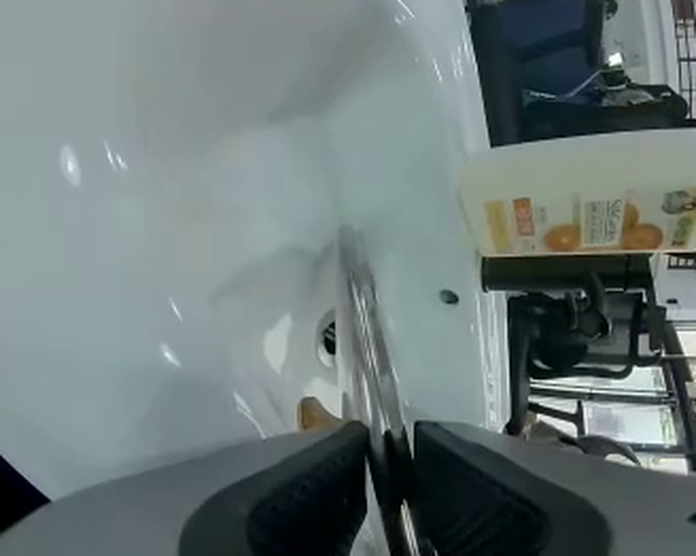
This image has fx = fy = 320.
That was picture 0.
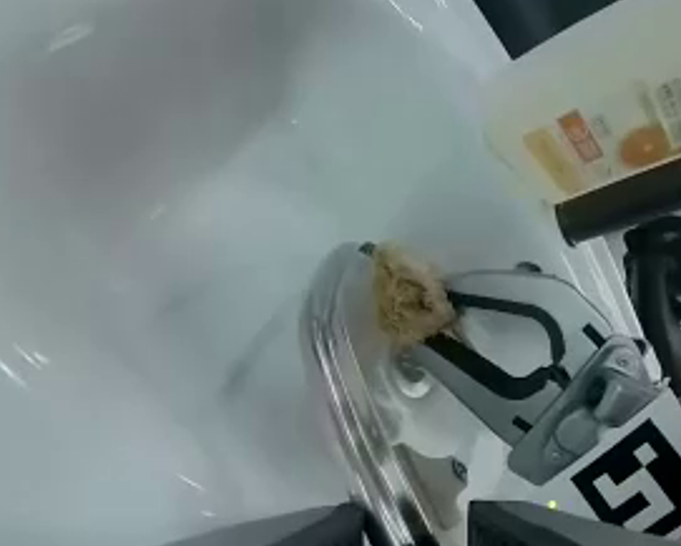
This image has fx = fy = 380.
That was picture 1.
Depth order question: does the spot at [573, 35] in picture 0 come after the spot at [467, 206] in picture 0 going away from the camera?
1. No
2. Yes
2
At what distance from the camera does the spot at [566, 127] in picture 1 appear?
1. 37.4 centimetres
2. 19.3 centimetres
2
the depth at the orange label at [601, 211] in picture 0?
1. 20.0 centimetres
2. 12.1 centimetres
1
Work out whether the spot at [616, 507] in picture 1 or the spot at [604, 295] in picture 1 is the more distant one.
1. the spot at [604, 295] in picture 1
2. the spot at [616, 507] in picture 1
1
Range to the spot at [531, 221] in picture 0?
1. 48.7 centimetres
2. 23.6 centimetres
2
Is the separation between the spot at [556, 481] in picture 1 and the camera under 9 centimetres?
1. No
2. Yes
1
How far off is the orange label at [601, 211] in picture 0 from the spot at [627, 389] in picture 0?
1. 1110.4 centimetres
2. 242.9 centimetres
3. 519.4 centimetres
3
